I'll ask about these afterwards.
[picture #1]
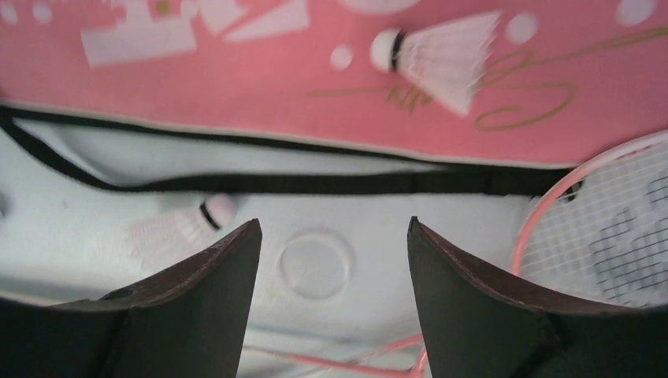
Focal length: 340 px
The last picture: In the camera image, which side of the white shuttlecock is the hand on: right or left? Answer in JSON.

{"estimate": "left"}

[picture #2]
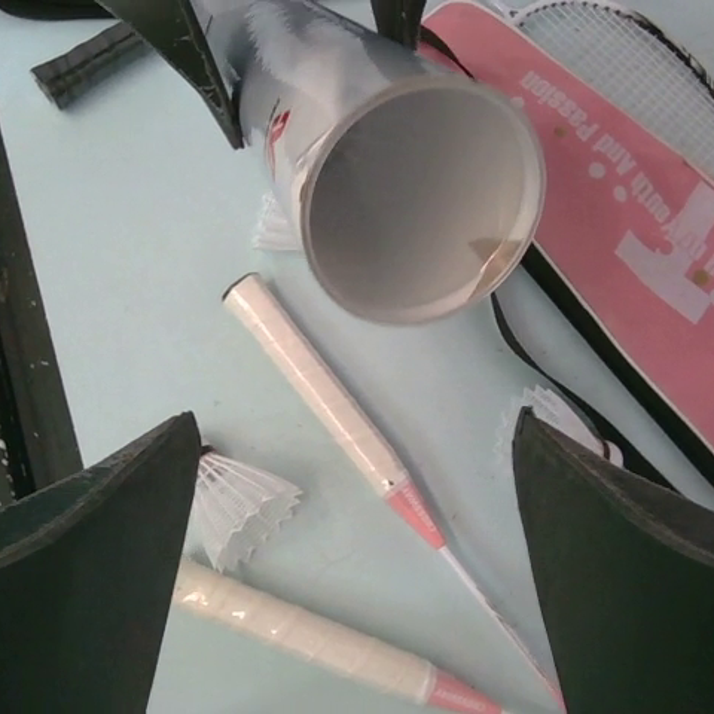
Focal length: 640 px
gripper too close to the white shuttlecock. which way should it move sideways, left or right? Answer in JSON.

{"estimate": "right"}

